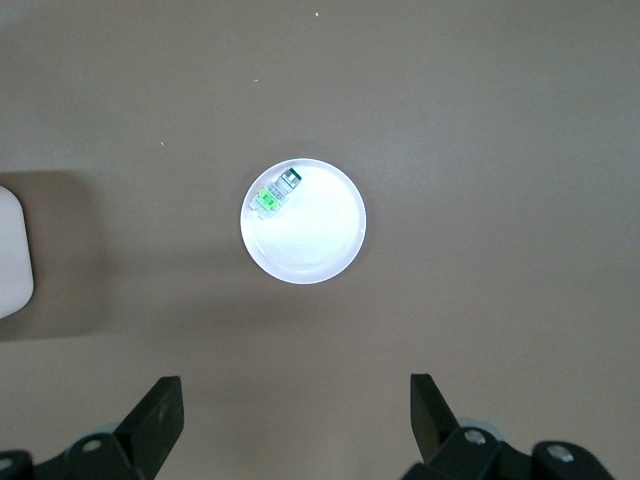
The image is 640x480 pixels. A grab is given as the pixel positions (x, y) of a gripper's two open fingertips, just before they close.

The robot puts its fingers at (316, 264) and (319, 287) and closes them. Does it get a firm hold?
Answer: Yes

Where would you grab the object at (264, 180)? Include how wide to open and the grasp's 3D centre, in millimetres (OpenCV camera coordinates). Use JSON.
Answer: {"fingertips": [[249, 178], [288, 209]], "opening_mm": 74, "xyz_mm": [-78, -70, 572]}

